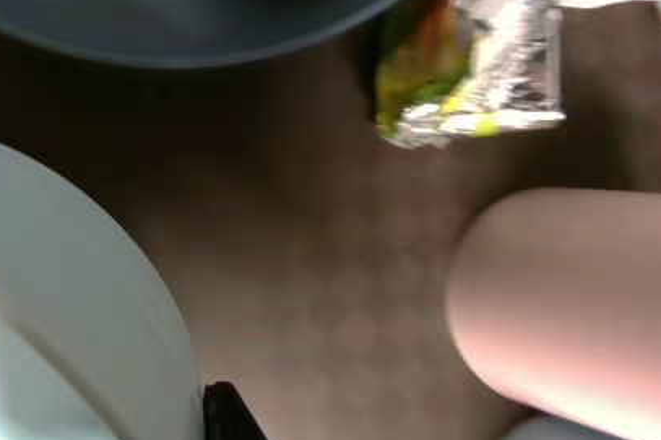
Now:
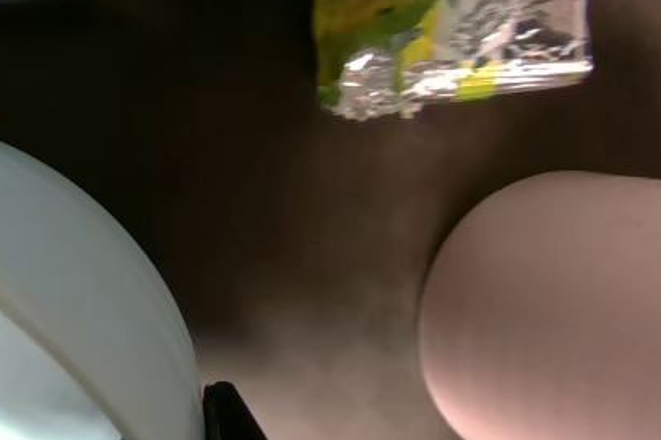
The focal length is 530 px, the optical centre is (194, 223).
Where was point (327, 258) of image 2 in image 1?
[382, 245]
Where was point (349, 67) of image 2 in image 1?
[404, 114]
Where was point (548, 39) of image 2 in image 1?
[534, 98]
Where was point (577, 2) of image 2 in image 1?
[550, 74]
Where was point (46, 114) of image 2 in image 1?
[190, 141]
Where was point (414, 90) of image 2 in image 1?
[446, 129]
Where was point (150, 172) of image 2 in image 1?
[260, 182]
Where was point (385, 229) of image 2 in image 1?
[423, 226]
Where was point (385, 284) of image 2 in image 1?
[424, 265]
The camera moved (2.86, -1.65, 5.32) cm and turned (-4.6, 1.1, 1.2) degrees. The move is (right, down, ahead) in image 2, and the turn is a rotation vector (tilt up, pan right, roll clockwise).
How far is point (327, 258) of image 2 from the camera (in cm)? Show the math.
In image 1: (382, 245)
Lens distortion: small
Corrected for the turn = (382, 245) rotated by (4.6, -1.1, -1.2) degrees = (371, 199)
Parallax in y = 199 - 258 = -59 px
Pixels from centre = 199 - 223 = -24 px
Depth = (focal length * move down - pixels from centre * move ahead) / parallax = (530 * (-1.65) - (-24) * 5.32) / (-59) = (-874.5 - (-127.68)) / (-59) = -746.82 / (-59) = 12.7 cm
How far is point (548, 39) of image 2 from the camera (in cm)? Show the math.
In image 1: (534, 98)
Lens distortion: small
Corrected for the turn = (534, 98) rotated by (4.6, -1.1, -1.2) degrees = (524, 47)
Parallax in x = 524 - 548 = -24 px
Pixels from centre = 524 - 194 = 330 px
Depth = (focal length * move right - pixels from centre * move ahead) / parallax = (530 * 2.86 - 330 * 5.32) / (-24) = (1515.8 - 1755.6) / (-24) = -239.8 / (-24) = 10.0 cm
